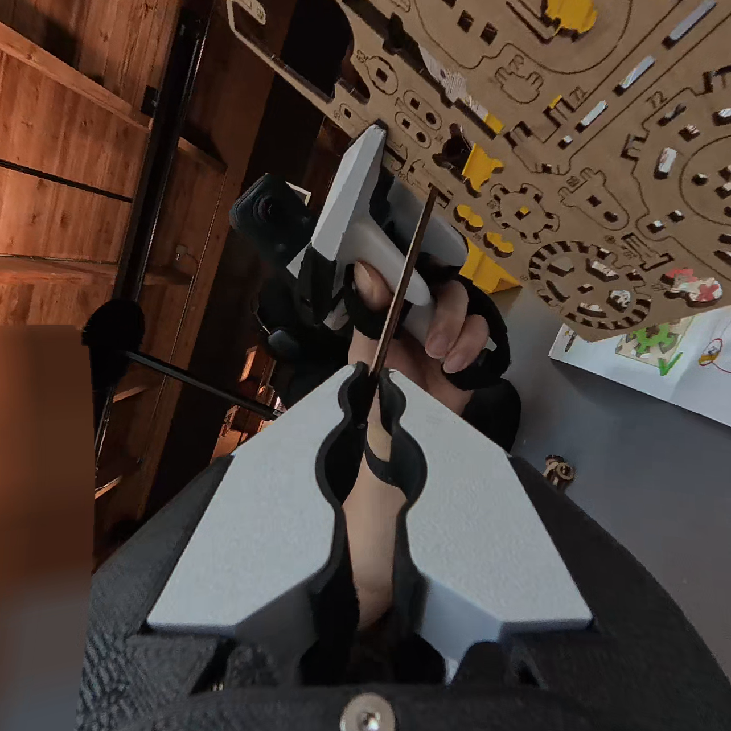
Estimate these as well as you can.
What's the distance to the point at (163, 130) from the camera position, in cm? 384.2 centimeters
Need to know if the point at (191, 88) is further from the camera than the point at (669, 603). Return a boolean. true
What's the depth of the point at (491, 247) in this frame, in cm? 17.4 centimeters
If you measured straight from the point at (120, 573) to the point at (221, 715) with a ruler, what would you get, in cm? 3.1 centimeters
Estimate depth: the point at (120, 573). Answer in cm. 6.9 centimeters
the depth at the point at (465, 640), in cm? 6.4 centimeters
